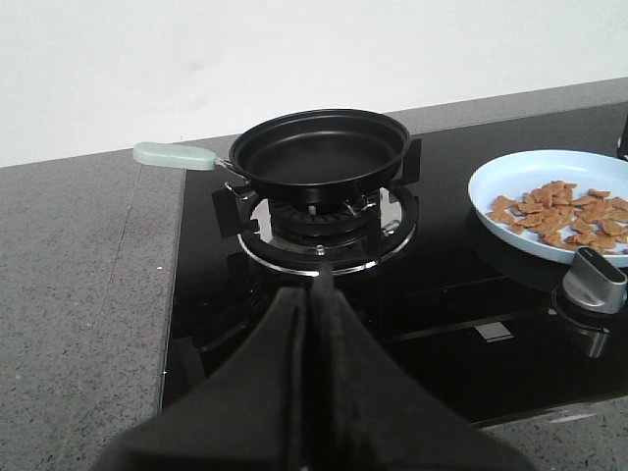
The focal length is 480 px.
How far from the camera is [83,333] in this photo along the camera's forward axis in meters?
0.387

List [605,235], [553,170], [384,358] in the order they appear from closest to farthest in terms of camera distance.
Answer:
[384,358], [605,235], [553,170]

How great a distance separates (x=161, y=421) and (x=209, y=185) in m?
0.528

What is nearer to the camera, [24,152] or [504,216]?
[504,216]

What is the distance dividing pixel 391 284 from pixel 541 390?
0.437ft

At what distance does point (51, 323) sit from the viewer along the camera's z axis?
0.400 m

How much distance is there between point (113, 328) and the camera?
38.9 centimetres

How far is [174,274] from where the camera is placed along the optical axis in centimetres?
44.0

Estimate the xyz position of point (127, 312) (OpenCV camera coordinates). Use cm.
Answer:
(-15.6, 8.2, 40.3)

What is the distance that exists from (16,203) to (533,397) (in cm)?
58.1

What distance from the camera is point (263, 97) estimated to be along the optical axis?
687mm

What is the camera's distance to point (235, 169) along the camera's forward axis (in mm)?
411

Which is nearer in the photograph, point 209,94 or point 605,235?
point 605,235

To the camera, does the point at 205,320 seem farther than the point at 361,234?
No

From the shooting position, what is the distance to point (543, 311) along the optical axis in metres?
0.359

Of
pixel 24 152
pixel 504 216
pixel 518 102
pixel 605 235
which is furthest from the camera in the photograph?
pixel 518 102

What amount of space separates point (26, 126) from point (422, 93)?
0.558 metres

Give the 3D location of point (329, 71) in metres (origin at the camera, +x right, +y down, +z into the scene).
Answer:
(0.020, -0.202, 0.683)

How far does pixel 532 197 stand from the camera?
469mm

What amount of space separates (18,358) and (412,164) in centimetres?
38.6

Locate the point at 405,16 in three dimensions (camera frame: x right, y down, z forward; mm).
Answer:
(124, -270, 661)

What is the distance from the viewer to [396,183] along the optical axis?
0.504 metres
